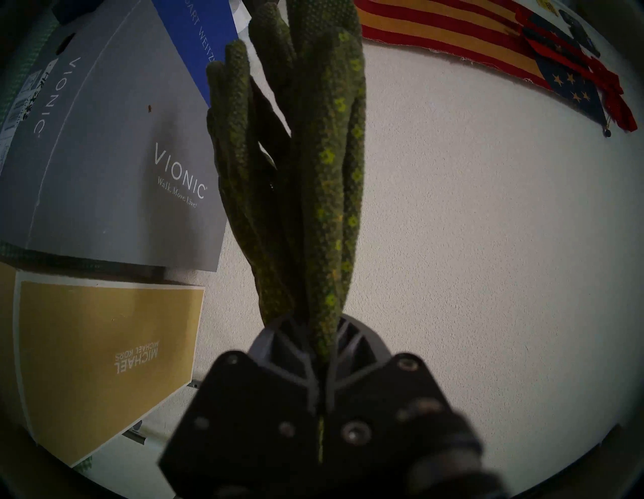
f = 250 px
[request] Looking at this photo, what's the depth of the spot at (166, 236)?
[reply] About 22.6 cm.
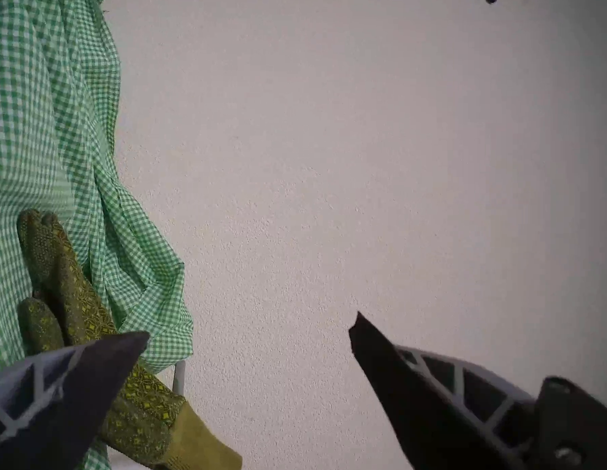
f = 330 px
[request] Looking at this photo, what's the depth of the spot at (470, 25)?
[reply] About 68.5 cm.
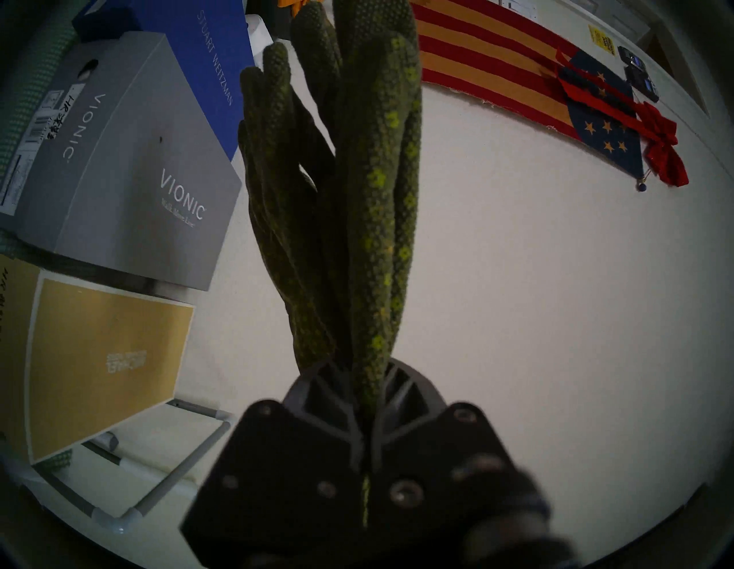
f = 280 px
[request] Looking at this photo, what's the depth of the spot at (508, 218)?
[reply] About 51.2 cm.
